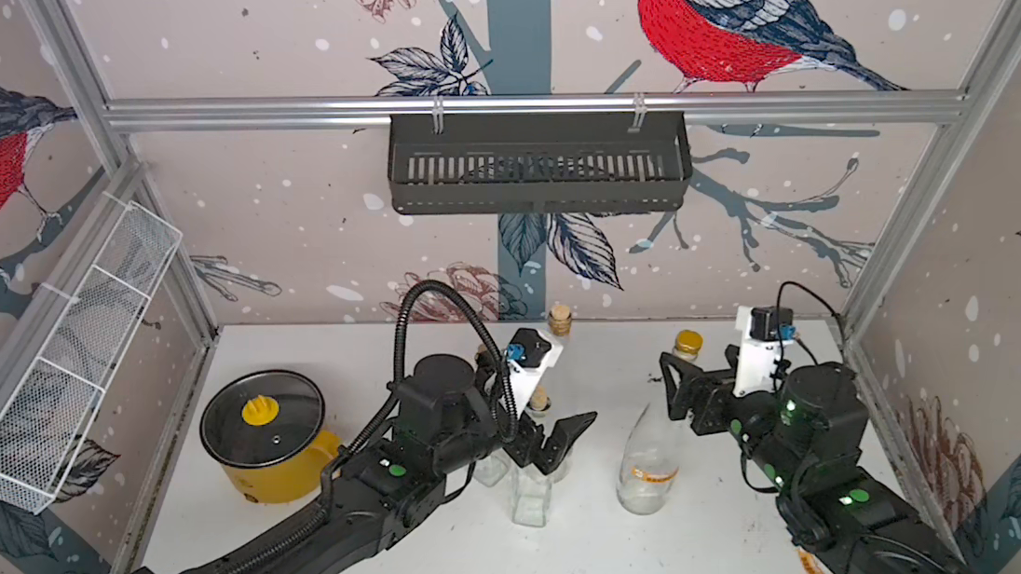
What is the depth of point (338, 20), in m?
0.879
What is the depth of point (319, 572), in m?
0.525
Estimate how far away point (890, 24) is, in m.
0.880
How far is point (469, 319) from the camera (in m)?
0.640
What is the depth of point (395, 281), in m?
1.214
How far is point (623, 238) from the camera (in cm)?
114.6
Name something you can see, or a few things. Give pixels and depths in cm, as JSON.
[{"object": "black hanging wire shelf", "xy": [434, 170], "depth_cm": 94.9}, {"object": "yellow pot with glass lid", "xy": [266, 434], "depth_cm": 92.4}]
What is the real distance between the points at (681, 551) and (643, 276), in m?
0.494
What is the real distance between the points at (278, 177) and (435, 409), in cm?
63.8
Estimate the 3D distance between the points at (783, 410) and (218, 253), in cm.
94.6
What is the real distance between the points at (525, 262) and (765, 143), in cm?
41.6
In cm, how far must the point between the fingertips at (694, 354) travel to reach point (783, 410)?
19.3
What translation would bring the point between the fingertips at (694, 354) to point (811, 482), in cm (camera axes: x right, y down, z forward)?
4.9, 12.0, -18.4
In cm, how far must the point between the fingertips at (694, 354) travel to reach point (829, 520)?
26.3
